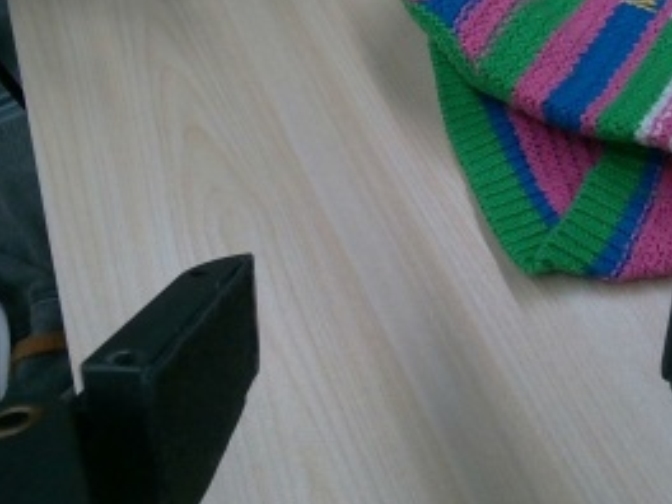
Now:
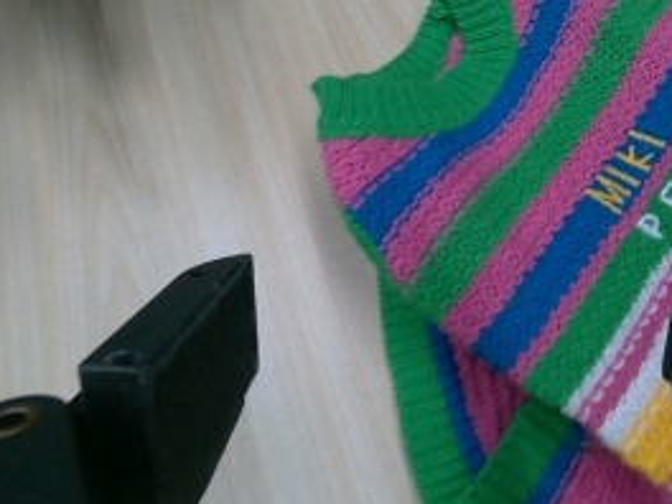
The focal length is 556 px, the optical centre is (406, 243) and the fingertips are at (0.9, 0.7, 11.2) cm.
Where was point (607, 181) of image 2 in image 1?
out of view
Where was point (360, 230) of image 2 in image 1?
[433, 16]
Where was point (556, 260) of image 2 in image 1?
[604, 47]
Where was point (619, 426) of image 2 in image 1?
out of view
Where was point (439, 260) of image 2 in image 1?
[504, 41]
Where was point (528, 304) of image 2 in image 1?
[586, 75]
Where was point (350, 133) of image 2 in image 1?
out of view
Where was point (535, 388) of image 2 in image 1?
[607, 123]
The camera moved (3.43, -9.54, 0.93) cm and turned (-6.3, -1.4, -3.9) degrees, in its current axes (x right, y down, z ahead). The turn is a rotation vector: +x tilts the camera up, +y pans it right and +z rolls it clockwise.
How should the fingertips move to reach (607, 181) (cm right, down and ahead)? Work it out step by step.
In image 1: out of view, so can't triangulate
Estimated depth ≈ 19.5 cm
Right of the camera = (x − centre x) × depth / focal length = (607 − 406) × 19.5 / 556 = 7.0 cm
Down from the camera = (y − centre y) × depth / focal length = (181 − 243) × 19.5 / 556 = -2.2 cm
From the fingertips = (right, down, depth) − fingertips = (7.0, -2.2, 19.5) − (0.9, 0.7, 11.2) = (6.1, -2.9, 8.3) cm
Between the fingers? no
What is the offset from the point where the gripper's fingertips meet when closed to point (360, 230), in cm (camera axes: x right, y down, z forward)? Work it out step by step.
In image 1: (433, 16)
Lens distortion: small
Without the rotation = (433, 16) rotated by (6.3, 1.4, 3.9) degrees = (467, -56)
Shift in y = -56 − 230 = -286 px
Pixels from centre = -56 − 243 = -299 px
Depth = (focal length × move down − pixels from centre × move ahead) / shift = (556 × (-9.54) − (-299) × 0.93) / (-286) = (-5304.24 − (-278.07)) / (-286) = -5026.17 / (-286) = 17.6 cm
Right of the camera = (x − centre x) × depth / focal length = (360 − 406) × 17.6 / 556 = -1.5 cm
Down from the camera = (y − centre y) × depth / focal length = (230 − 243) × 17.6 / 556 = -0.4 cm
From the fingertips = (right, down, depth) − fingertips = (-1.5, -0.4, 17.6) − (0.9, 0.7, 11.2) = (-2.4, -1.1, 6.4) cm
Between the fingers? no
